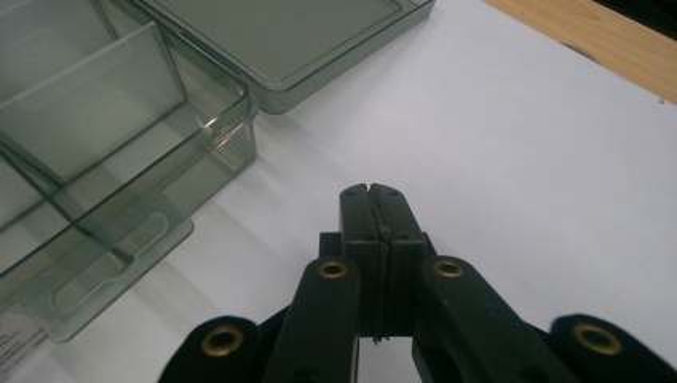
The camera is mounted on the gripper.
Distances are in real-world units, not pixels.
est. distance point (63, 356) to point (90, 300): 0.04 m
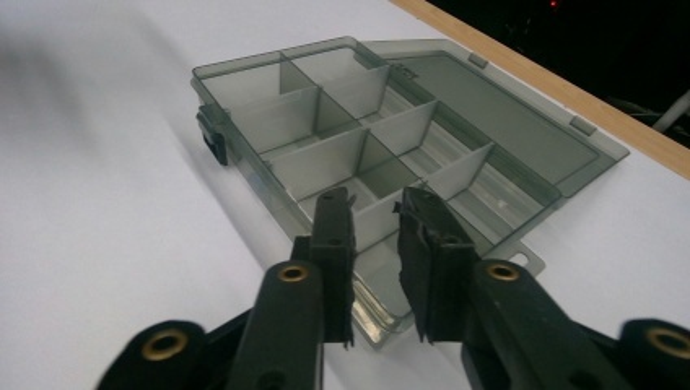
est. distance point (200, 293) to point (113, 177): 0.10 m
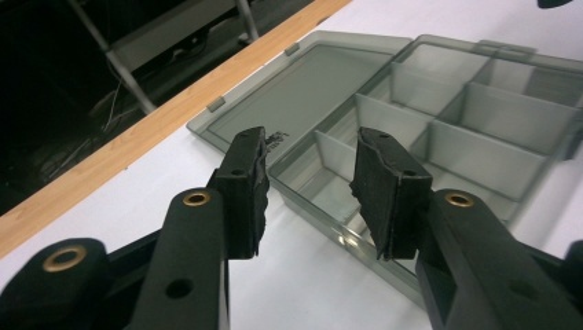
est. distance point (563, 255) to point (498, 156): 0.06 m
